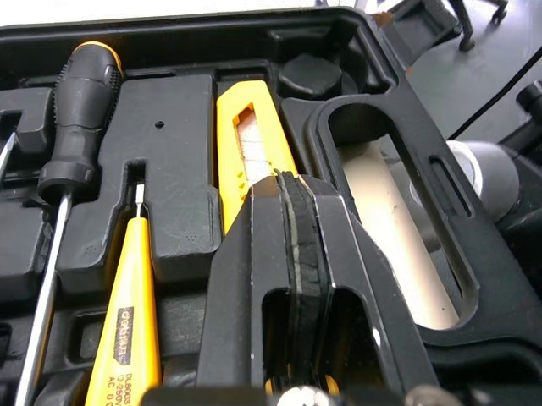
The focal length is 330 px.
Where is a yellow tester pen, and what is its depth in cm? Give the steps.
Pixel: (252, 147)
Opposite edges: (218, 159), (290, 151)
Apparent size = sqrt((290 - 218)^2 + (159 - 151)^2) = 72 px
Real size: about 2.6 cm
Depth = focal length * real size / apparent size = 330 * 2.6 / 72 = 11.9 cm
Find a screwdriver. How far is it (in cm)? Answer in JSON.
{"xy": [89, 79], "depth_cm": 13.4}
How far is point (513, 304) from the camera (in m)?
0.08
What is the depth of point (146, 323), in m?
0.09
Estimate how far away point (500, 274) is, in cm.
8.3
